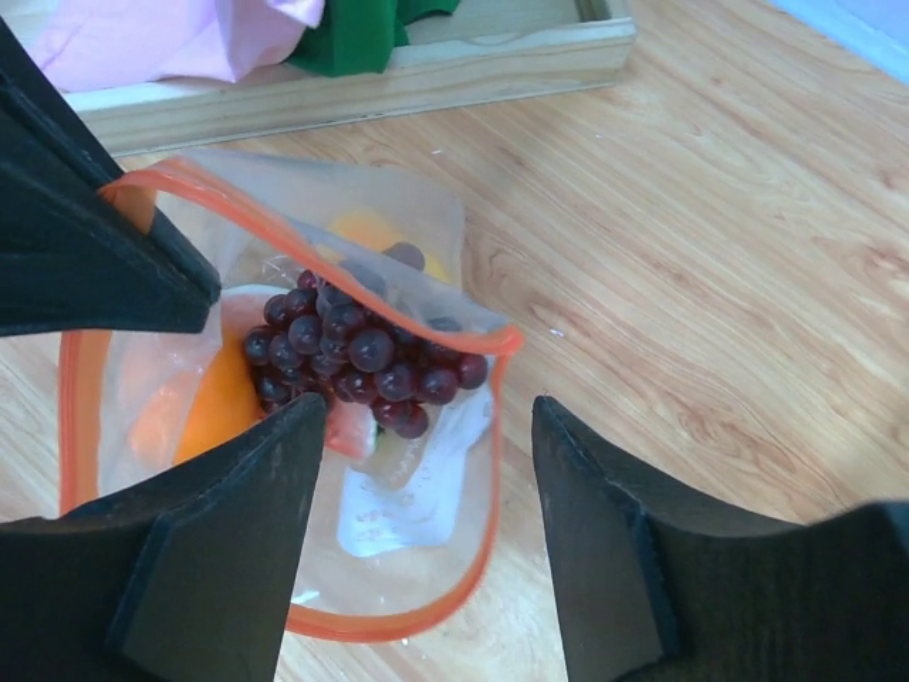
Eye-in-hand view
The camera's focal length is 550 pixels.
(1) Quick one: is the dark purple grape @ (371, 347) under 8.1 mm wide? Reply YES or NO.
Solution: NO
